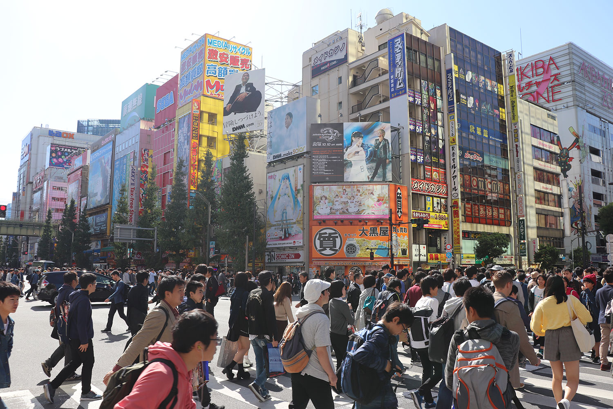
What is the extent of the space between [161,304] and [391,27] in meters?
52.0

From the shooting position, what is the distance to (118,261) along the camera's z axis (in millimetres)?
57938

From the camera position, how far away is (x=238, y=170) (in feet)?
145

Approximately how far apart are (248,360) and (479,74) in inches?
1945

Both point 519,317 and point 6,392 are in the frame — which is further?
point 6,392

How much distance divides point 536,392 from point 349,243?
33.3 m

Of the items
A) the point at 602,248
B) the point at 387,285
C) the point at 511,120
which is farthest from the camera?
the point at 602,248

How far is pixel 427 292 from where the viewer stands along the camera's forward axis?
655cm

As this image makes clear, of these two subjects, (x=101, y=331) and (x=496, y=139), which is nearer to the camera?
(x=101, y=331)

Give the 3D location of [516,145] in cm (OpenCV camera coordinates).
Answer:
(2495, -701, 5197)

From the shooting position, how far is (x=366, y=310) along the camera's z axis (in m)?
8.32

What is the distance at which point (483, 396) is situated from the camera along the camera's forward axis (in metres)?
3.19

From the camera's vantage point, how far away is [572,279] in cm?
1180

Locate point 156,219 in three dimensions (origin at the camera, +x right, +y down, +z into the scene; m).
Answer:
(-19.82, 1.92, 57.94)

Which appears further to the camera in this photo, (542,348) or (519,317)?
(542,348)

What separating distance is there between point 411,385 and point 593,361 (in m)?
4.98

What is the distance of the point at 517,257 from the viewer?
50.9 metres

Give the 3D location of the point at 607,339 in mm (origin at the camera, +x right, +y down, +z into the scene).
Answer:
(5955, 2672, 8664)

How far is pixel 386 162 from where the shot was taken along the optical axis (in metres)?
41.5

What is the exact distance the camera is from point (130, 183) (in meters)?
70.2

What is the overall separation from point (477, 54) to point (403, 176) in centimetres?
1918

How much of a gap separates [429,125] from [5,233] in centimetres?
6796

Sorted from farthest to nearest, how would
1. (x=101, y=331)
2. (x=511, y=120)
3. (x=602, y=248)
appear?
(x=602, y=248)
(x=511, y=120)
(x=101, y=331)
